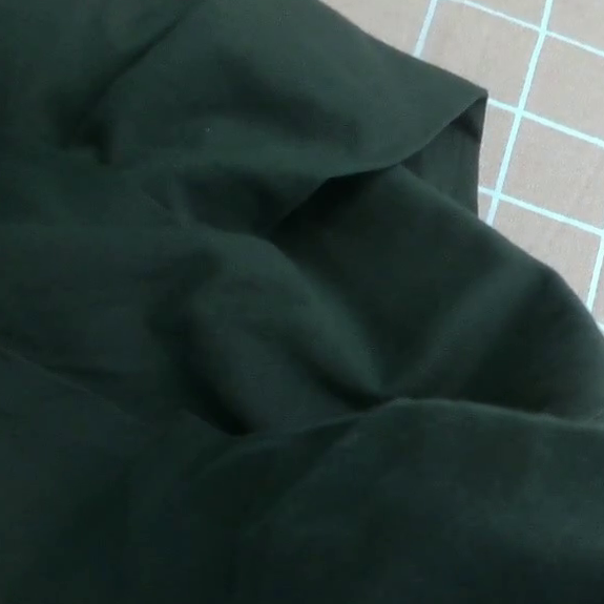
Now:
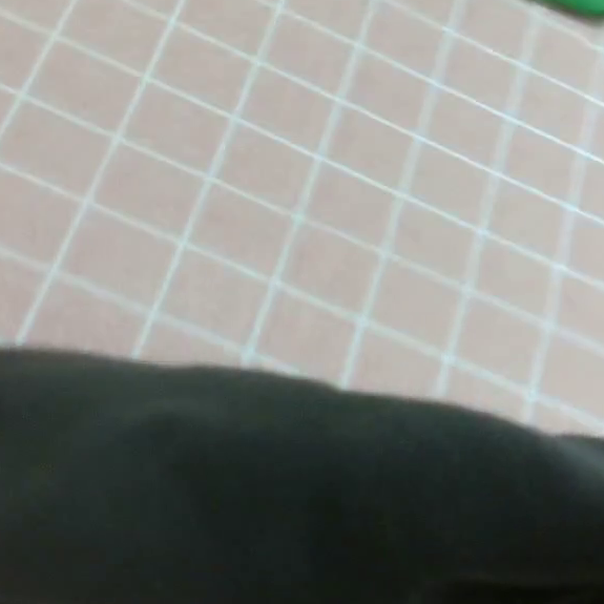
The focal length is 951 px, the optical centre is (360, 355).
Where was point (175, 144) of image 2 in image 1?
out of view
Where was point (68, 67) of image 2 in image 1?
out of view
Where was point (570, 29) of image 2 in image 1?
out of view
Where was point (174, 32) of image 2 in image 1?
out of view
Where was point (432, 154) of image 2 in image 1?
out of view
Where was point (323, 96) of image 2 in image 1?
out of view
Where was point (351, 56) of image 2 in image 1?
out of view
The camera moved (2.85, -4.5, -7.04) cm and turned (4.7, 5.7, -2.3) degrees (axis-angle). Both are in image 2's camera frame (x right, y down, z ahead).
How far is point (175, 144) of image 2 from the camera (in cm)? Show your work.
Match in image 1: out of view, so can't triangulate
Depth ≈ 48.7 cm
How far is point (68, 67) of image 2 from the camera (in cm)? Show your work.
Match in image 1: out of view, so can't triangulate
Depth ≈ 48.2 cm
